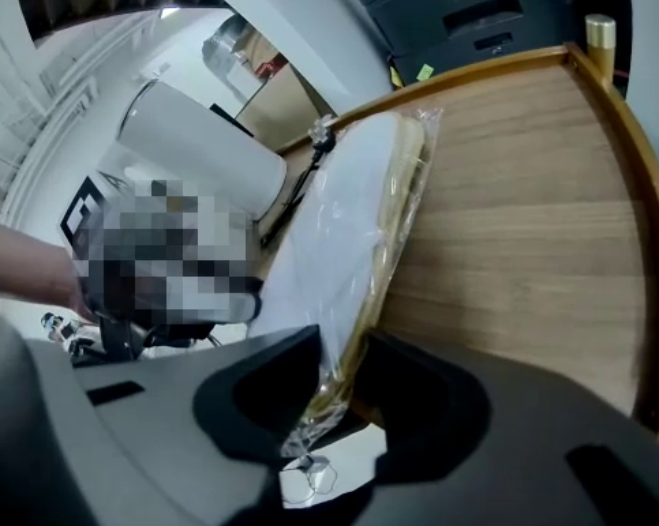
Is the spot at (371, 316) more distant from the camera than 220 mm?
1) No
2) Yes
1
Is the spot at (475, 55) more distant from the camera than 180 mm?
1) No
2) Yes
2
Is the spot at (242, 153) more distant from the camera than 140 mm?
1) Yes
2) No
1
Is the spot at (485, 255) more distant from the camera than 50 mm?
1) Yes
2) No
1
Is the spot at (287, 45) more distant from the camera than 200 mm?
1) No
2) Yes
2
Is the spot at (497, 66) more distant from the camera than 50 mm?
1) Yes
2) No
1
